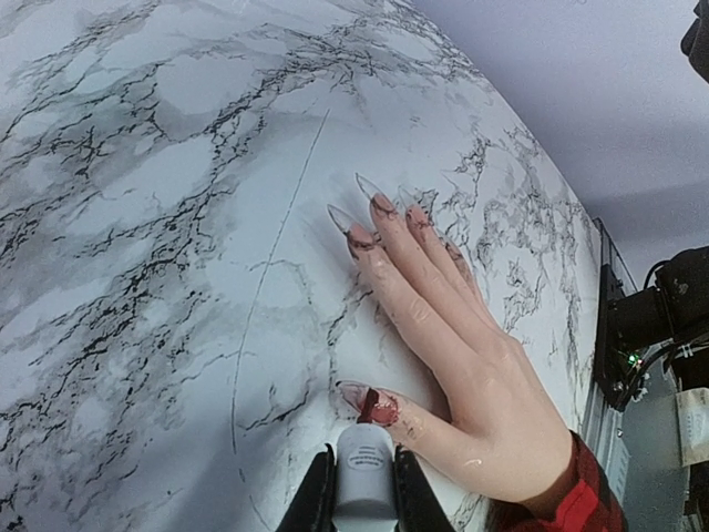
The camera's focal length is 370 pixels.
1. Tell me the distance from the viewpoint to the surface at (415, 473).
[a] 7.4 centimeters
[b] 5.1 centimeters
a
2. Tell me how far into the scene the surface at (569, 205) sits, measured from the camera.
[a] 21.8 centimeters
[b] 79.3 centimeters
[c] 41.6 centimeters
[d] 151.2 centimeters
c
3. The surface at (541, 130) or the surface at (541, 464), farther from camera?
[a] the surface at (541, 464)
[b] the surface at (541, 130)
b
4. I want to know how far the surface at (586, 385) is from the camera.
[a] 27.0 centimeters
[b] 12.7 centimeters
a
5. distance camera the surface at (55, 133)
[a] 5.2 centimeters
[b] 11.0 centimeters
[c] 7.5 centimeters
b
